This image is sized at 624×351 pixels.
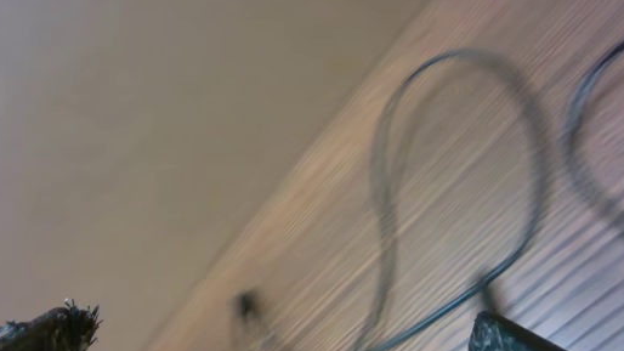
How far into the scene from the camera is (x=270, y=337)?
1.188 feet

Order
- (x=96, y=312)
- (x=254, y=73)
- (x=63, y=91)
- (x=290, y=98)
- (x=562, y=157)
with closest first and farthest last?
1. (x=562, y=157)
2. (x=63, y=91)
3. (x=254, y=73)
4. (x=290, y=98)
5. (x=96, y=312)

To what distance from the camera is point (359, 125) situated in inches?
15.50

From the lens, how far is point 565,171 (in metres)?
0.25

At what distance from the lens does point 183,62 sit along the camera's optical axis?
343 millimetres

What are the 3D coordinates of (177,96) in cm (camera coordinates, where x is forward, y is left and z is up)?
(35.6, 12.4, 7.3)

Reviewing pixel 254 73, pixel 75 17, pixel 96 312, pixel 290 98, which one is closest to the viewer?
pixel 75 17

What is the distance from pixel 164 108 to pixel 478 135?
0.878ft

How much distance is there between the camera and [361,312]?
0.31 metres

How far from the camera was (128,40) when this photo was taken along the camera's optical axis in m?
0.32

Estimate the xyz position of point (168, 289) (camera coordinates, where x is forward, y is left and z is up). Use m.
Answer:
(0.477, 0.180, -0.143)

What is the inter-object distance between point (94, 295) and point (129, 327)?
2.92 inches

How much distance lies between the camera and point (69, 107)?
1.067 feet

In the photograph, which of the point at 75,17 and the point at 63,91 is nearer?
the point at 75,17

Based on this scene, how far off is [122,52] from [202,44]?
67 millimetres

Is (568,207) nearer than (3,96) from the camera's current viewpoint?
Yes

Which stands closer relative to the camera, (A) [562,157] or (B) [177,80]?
(A) [562,157]

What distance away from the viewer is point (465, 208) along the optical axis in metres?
0.28

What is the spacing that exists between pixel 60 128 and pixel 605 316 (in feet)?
1.33

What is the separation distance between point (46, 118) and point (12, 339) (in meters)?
0.32

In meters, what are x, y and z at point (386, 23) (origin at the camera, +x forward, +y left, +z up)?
(0.394, -0.072, 0.148)

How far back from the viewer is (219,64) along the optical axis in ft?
1.17

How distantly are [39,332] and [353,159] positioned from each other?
0.33m
